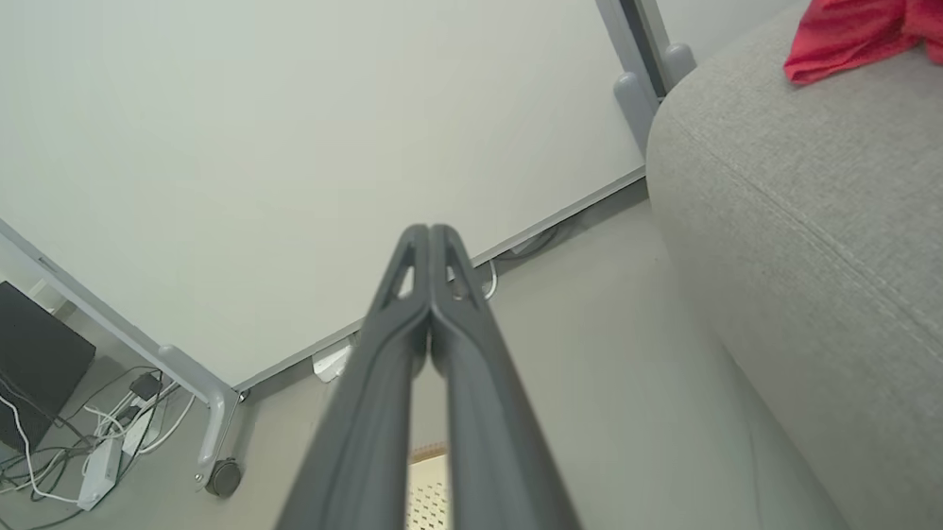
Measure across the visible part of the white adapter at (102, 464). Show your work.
Actual size ≈ 17.6 cm
Edge pixels: (94, 506), (108, 439)
Apparent size = √((108 − 94)² + (506 − 439)²) = 68 px
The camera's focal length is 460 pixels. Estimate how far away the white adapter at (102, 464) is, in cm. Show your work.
Distance = focal length × actual size / apparent size = 460 × 17.6 / 68 = 119.1 cm
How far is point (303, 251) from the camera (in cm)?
80.8
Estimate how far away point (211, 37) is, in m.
0.623
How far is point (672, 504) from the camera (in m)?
0.467
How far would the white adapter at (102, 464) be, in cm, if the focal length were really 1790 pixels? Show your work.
Distance = focal length × actual size / apparent size = 1790 × 17.6 / 68 = 463.3 cm
